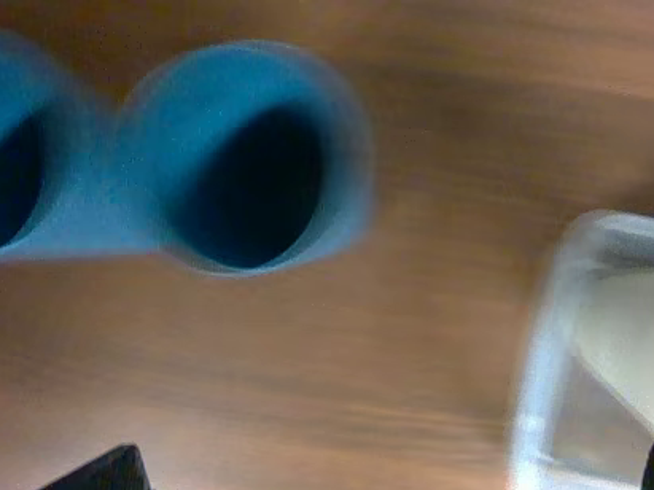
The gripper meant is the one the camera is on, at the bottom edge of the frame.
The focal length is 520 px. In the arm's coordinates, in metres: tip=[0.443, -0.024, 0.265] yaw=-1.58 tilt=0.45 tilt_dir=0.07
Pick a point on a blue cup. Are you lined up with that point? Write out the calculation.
Blue cup: pixel (7, 193)
Going straight down, the gripper lands at: (414, 331)
Error right in the picture ≈ -0.218 m
Error up in the picture ≈ 0.081 m
Picture right, in the arm's axes = (cos(yaw), sin(yaw)) = (cos(-1.58), sin(-1.58)) = (-0.009, -1.000)
Picture up, in the arm's axes = (-sin(yaw), cos(yaw)) = (1.000, -0.009)
Move = error right * picture right + error up * picture up = -0.218 * (-0.009, -1.000) + 0.081 * (1.000, -0.009) = (0.083, 0.217) m
Goal = tip + move = (0.443, -0.024) + (0.083, 0.217) = (0.526, 0.193) m
Distance to move = sqrt(0.083^2 + 0.217^2) = 0.232 m
Lined up (within 0.02 m)? 0.232 >= 0.02, so no
